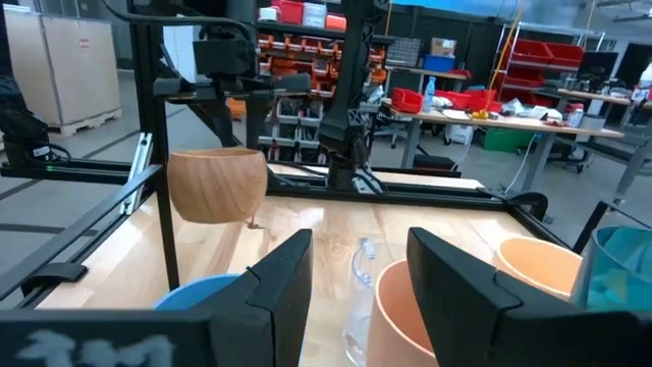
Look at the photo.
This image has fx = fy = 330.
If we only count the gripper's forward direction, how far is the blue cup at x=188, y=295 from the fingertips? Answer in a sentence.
Only counting the approach direction, the blue cup at x=188, y=295 is forward of the fingertip plane by 5.8 cm.
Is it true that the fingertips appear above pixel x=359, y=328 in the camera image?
Yes.
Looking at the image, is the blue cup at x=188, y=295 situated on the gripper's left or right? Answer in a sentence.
Relative to my fingers, the blue cup at x=188, y=295 is on my left.
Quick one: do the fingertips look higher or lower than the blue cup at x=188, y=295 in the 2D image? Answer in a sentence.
The fingertips are higher in the 2D image.
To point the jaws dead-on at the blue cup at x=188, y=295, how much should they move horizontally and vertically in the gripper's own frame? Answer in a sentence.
To center the blue cup at x=188, y=295 on the tool axis, the gripper moves 9.0 cm to the left and 6.9 cm down.
